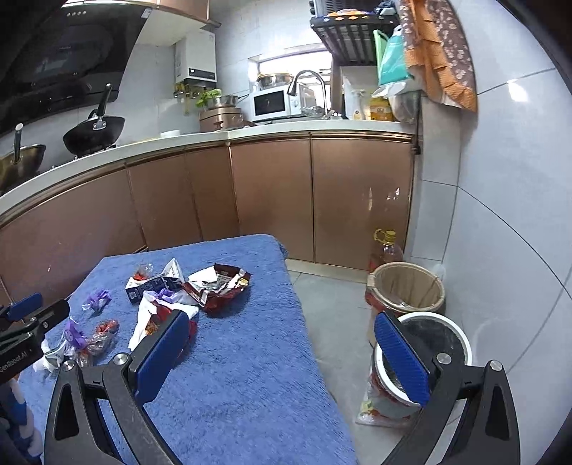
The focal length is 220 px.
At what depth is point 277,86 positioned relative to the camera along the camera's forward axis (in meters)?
1.29

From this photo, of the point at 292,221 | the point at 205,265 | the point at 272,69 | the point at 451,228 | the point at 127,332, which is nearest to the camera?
the point at 127,332

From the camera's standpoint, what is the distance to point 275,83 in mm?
1289

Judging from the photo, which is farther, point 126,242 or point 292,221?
point 292,221

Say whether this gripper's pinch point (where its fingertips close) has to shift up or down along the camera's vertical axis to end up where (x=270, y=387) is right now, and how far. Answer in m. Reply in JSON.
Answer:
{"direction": "down", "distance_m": 0.126}

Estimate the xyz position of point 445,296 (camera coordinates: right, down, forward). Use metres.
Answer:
(0.575, 0.168, 0.604)

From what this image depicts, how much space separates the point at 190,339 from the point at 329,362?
594 millimetres

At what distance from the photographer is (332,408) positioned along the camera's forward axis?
0.620ft

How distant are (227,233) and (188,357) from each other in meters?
0.96

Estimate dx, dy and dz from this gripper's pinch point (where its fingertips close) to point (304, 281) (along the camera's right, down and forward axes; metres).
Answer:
(0.117, 0.138, 1.040)

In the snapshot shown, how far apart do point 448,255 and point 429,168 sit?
32.1 centimetres

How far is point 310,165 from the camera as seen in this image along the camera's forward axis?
933 mm

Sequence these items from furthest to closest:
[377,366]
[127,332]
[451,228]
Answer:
1. [451,228]
2. [377,366]
3. [127,332]

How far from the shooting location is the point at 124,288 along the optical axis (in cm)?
41.2

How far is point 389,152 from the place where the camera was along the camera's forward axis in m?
0.76

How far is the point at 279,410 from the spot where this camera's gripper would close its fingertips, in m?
0.15

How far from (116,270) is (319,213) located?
865 mm

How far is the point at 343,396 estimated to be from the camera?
22.81 inches

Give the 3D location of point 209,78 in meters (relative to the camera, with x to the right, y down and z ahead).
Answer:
(-0.555, -1.297, 1.238)

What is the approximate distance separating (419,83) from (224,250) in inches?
29.53

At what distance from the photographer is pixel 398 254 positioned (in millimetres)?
855

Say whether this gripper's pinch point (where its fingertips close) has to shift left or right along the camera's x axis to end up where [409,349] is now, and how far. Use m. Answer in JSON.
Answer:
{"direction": "right", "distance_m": 0.050}

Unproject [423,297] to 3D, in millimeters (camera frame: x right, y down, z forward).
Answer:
(542, 185, 706)

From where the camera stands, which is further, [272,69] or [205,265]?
[272,69]

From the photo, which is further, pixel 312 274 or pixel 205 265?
pixel 312 274

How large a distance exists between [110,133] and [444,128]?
4.140 feet

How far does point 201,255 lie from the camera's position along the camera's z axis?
1.716 ft
